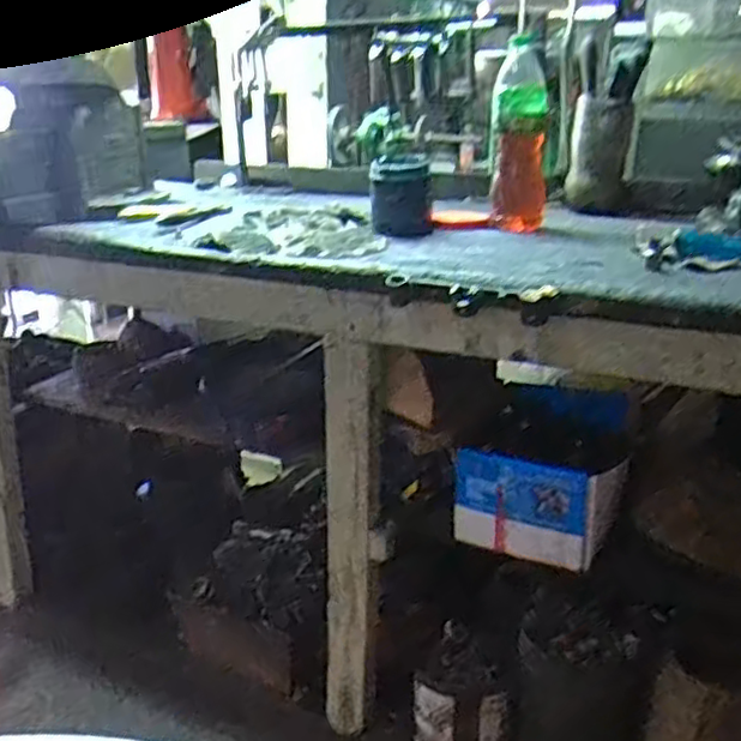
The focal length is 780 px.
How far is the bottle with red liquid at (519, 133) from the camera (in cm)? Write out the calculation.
Opposite edges: (521, 34), (518, 232)
Actual size ≈ 28.7 cm
Apparent size = sqrt((521 - 518)^2 + (232 - 34)^2) = 198 px
Depth = focal length * actual size / apparent size = 780 * 28.7 / 198 = 113.1 cm
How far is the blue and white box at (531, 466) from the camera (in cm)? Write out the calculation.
Opposite edges: (542, 385), (542, 564)
Actual size ≈ 26.1 cm
Apparent size = 564 - 385 = 179 px
Depth = focal length * actual size / apparent size = 780 * 26.1 / 179 = 113.7 cm
